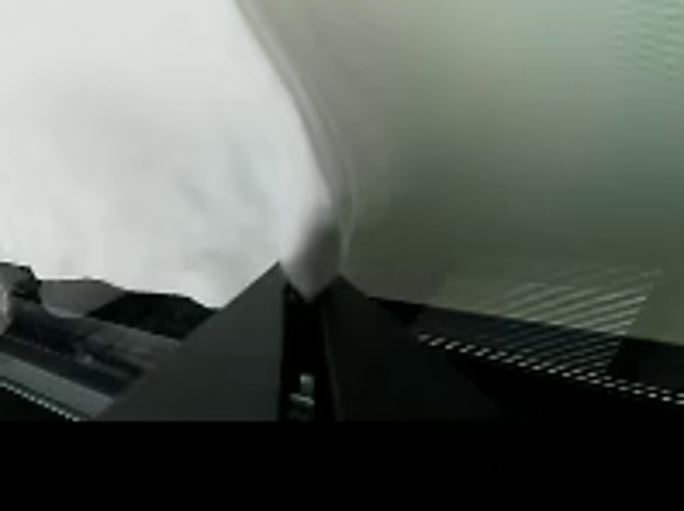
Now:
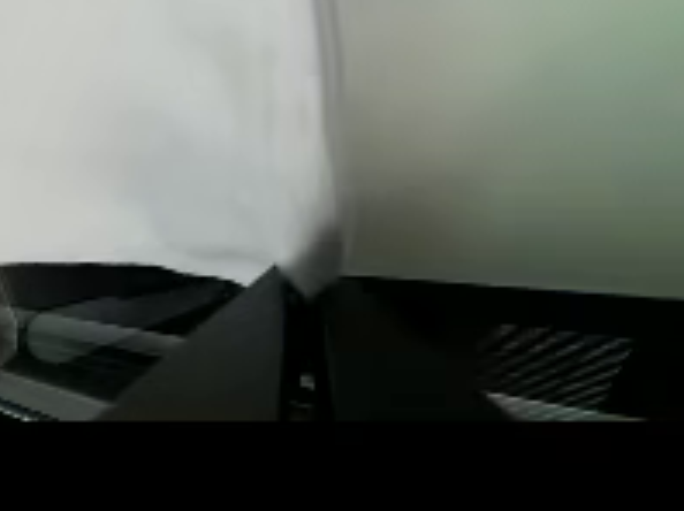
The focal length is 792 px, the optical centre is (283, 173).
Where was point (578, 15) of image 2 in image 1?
[487, 25]
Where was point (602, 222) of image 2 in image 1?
[539, 253]
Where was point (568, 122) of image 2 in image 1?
[489, 145]
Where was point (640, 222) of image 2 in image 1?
[581, 256]
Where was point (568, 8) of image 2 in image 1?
[474, 17]
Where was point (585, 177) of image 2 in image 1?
[515, 205]
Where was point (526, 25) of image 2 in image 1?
[430, 36]
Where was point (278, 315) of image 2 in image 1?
on the gripper
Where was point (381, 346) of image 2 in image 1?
on the gripper
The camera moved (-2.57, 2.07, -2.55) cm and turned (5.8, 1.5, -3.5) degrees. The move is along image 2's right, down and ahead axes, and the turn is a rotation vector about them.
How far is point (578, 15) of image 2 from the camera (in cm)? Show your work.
In image 1: (487, 25)
Lens distortion: small
With the camera's turn undone = (487, 25) rotated by (-5.8, -1.5, 3.5) degrees = (469, 119)
Disparity in x = 469 − 578 = -109 px
Pixels from centre = 469 − 283 = 186 px
Depth = (focal length × move right − pixels from centre × move ahead) / disparity = (792 × (-2.57) − 186 × (-2.55)) / (-109) = (-2035.44 − (-474.3)) / (-109) = -1561.14 / (-109) = 14.3 cm
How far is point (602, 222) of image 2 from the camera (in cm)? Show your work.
In image 1: (539, 253)
Lens distortion: small
With the camera's turn undone = (539, 253) rotated by (-5.8, -1.5, 3.5) degrees = (512, 349)
Disparity in y = 349 − 222 = 127 px
Pixels from centre = 349 − 173 = 176 px
Depth = (focal length × move down − pixels from centre × move ahead) / disparity = (792 × 2.07 − 176 × (-2.55)) / 127 = (1639.44 − (-448.8)) / 127 = 2088.24 / 127 = 16.4 cm
